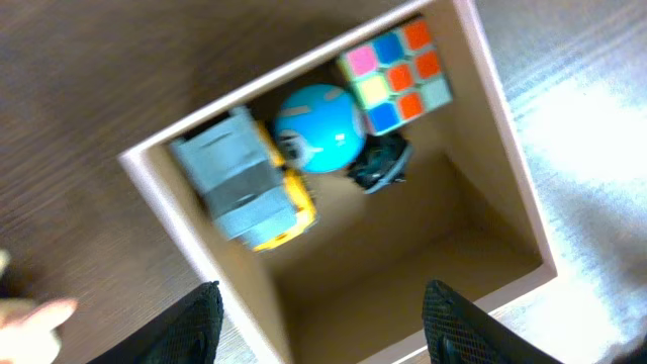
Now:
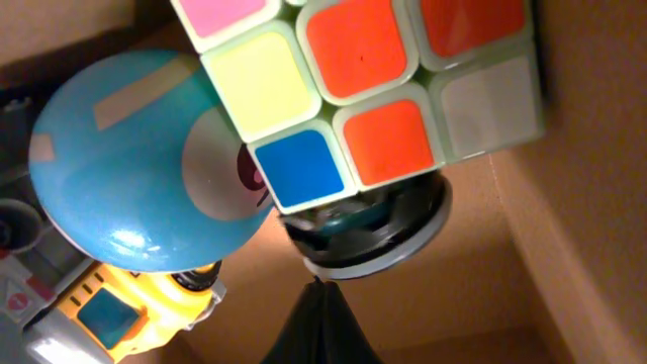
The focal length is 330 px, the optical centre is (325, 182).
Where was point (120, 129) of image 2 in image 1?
[322, 92]
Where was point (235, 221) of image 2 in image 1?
[360, 121]
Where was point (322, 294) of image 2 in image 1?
on the gripper
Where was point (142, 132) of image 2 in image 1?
[329, 92]
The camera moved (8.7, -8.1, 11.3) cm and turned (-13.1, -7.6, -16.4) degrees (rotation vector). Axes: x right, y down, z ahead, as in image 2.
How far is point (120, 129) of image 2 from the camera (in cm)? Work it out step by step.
Same point in image 1: (322, 92)
Lens distortion: small
With the camera's turn undone = (322, 92) rotated by (13.1, 7.6, 16.4) degrees = (407, 13)
Shift in x = 407 - 120 = 287 px
Pixels from centre = 407 - 325 = 82 px
Depth = (focal length × move right - pixels from centre × move ahead) / shift = (330 × 8.7 - 82 × 11.3) / 287 = (2871 - 926.6) / 287 = 1944.4 / 287 = 6.8 cm
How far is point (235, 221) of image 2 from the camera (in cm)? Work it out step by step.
Same point in image 1: (360, 121)
Lens distortion: small
With the camera's turn undone = (360, 121) rotated by (13.1, 7.6, 16.4) degrees = (438, 57)
Shift in x = 438 - 235 = 203 px
Pixels from centre = 438 - 325 = 113 px
Depth = (focal length × move right - pixels from centre × move ahead) / shift = (330 × 8.7 - 113 × 11.3) / 203 = (2871 - 1276.9) / 203 = 1594.1 / 203 = 7.9 cm
